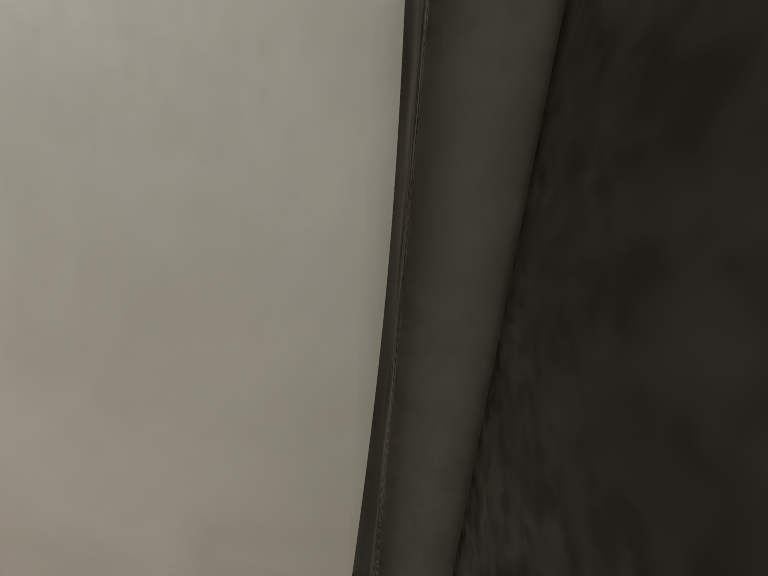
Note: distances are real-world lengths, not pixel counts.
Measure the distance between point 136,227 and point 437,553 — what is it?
53.3 centimetres

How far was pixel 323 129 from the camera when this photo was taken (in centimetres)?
25.1

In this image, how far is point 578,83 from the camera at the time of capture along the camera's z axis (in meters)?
0.18

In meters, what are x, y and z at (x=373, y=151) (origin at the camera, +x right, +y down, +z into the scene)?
(-0.009, -0.120, 0.252)

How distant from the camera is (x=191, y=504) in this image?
0.40 m

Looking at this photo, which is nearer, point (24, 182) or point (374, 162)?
point (374, 162)

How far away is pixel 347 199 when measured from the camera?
26.6 cm

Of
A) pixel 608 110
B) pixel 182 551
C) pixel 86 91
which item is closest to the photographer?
pixel 608 110

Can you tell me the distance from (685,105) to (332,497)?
0.47 metres

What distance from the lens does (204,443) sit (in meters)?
0.36

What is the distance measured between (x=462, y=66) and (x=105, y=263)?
40.1cm

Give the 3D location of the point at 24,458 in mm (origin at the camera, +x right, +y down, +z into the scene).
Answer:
(-509, 242, 405)

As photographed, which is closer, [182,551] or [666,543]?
[666,543]

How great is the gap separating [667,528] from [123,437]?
532mm

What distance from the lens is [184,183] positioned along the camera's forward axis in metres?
0.28

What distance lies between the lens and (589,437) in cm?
14.3

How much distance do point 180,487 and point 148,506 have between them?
0.07 metres

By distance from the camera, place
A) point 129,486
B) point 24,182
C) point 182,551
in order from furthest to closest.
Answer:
1. point 182,551
2. point 129,486
3. point 24,182

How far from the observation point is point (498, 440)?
264mm

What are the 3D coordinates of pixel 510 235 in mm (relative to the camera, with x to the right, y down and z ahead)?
(115, -48, 260)

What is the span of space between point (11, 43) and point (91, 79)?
7.7 centimetres

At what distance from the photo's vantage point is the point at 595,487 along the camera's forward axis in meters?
0.14
